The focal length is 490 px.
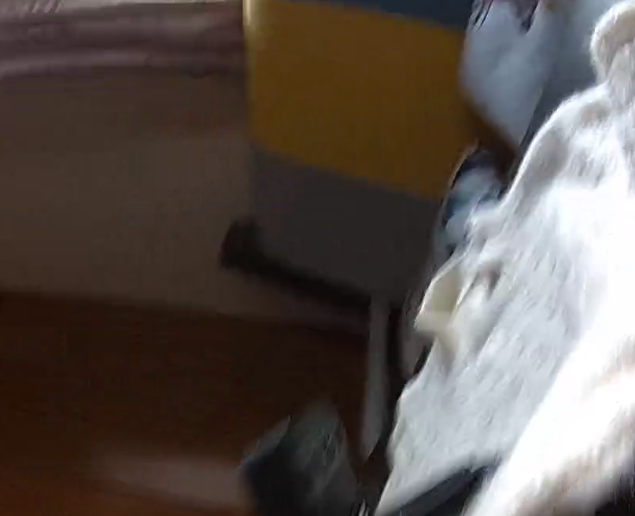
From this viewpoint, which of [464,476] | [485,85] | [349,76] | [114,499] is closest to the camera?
[464,476]

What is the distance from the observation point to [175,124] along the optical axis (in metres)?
1.258

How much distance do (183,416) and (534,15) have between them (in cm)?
148.2

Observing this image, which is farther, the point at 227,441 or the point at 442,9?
the point at 227,441

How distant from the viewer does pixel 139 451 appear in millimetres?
1400

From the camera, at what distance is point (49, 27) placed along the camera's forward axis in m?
0.935

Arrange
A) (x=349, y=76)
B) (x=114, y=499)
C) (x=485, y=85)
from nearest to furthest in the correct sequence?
(x=485, y=85) → (x=349, y=76) → (x=114, y=499)

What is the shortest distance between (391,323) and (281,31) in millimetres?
775

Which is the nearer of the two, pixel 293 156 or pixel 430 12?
pixel 430 12

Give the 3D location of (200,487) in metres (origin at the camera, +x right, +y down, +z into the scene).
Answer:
(-0.360, 0.694, 1.329)

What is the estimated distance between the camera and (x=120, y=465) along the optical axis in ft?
4.476

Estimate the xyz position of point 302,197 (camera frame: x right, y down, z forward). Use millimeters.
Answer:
(-32, -141, 1105)

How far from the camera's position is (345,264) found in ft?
3.932

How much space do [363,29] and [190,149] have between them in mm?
675

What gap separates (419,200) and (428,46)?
1.106 feet

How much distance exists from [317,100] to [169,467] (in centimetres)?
116.5

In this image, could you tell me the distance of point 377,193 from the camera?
1.022 meters

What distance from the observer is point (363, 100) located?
89.0cm

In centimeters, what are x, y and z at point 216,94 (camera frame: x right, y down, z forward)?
(-24.5, -43.2, 118.5)

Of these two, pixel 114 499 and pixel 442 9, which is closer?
pixel 442 9

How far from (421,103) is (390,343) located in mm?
633

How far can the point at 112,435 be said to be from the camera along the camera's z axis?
1.434 metres

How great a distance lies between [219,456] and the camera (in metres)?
1.405
